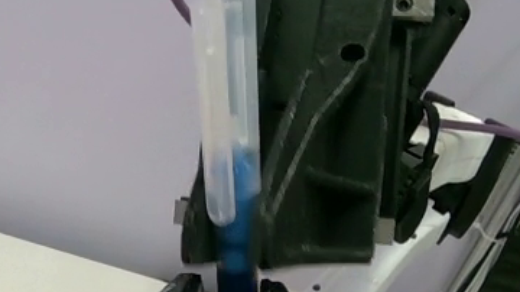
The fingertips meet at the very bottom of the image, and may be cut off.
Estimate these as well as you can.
### Is the fingertip distance to the blue pen shorter than 20 cm? (Y/N)
Y

